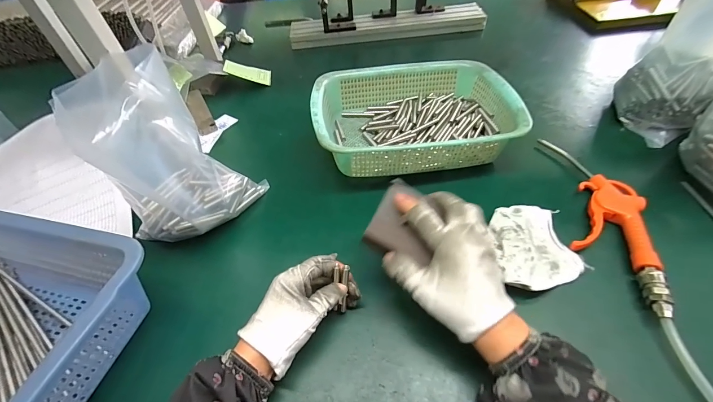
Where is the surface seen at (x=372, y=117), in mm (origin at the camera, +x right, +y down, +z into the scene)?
(29, -149, 567)

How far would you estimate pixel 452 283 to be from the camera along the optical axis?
0.873ft

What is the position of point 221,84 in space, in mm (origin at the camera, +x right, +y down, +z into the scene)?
(-294, -254, 697)

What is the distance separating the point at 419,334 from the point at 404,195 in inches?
5.74

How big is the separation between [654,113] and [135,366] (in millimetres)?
807

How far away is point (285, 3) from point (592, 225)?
61.35 inches

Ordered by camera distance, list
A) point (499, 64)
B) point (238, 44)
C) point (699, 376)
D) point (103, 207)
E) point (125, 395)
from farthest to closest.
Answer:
1. point (238, 44)
2. point (499, 64)
3. point (103, 207)
4. point (125, 395)
5. point (699, 376)

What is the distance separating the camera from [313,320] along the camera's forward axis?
0.296 m

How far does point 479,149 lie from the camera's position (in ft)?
1.443

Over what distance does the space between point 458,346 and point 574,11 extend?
3.112ft

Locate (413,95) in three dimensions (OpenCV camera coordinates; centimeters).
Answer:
(10.3, -19.2, 58.3)

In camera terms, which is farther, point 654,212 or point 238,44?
point 238,44

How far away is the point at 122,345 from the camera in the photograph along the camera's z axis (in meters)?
0.329

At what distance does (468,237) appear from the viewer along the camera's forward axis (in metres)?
0.282

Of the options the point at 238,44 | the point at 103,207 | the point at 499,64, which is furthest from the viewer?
the point at 238,44

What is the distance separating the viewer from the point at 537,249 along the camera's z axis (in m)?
0.362

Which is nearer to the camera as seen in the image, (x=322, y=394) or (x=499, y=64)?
(x=322, y=394)

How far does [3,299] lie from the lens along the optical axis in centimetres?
35.9

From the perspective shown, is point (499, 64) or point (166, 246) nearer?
point (166, 246)

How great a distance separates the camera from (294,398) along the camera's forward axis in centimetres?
29.8

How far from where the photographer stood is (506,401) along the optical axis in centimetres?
23.9

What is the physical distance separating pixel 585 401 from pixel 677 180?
1.353ft

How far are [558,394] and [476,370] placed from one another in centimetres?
8.4
